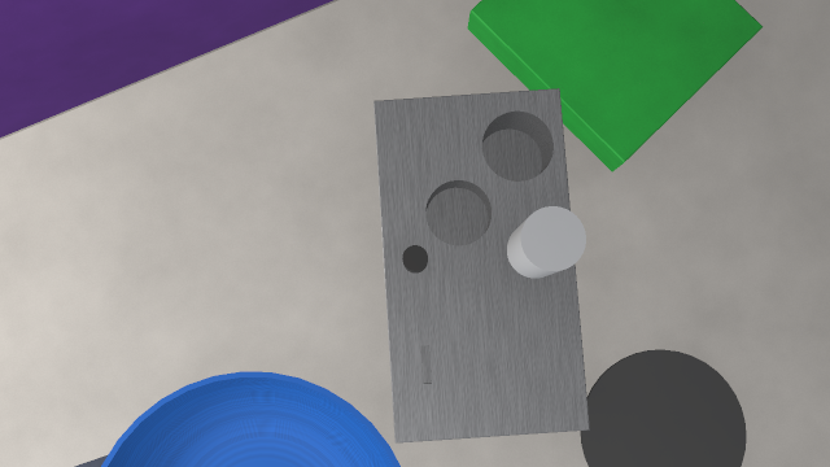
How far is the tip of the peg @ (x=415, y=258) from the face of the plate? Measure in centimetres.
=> roughly 2 centimeters
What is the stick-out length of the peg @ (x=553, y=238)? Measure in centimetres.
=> roughly 6 centimeters
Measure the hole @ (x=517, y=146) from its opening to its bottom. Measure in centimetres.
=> roughly 4 centimeters
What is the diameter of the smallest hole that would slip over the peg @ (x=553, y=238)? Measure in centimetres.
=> roughly 3 centimeters
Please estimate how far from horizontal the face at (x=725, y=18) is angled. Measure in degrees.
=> roughly 0 deg
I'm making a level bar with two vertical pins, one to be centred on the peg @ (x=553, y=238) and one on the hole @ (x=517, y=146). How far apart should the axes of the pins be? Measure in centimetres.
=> roughly 6 centimeters
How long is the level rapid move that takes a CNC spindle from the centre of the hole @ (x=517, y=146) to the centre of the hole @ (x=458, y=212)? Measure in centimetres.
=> roughly 5 centimeters
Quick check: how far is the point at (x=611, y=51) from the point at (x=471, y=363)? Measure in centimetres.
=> roughly 19 centimeters
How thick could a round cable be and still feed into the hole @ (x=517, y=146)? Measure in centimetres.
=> roughly 4 centimeters
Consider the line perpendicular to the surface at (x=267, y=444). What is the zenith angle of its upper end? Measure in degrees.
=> roughly 4 deg
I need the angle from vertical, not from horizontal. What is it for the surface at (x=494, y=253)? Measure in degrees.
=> roughly 90 deg
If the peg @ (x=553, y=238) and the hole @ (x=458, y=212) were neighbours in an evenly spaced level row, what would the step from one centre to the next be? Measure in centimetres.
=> roughly 4 centimeters
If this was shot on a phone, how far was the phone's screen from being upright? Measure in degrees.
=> roughly 84 deg
